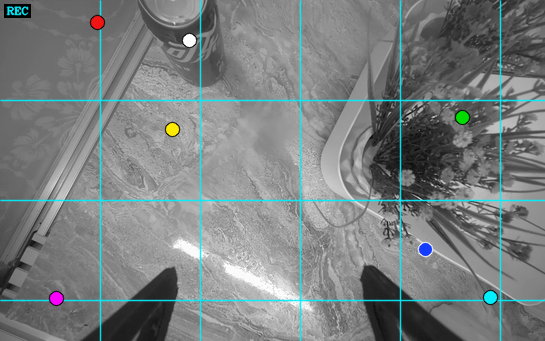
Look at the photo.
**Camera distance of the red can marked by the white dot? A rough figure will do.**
0.16 m

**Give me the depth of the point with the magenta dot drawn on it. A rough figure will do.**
0.24 m

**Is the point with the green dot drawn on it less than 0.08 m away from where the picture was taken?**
no

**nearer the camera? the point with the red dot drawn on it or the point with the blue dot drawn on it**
the point with the red dot drawn on it

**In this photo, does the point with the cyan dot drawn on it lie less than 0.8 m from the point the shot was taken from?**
yes

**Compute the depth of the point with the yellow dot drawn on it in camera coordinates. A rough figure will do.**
0.26 m

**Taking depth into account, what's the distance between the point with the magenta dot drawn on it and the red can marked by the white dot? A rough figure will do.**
0.34 m

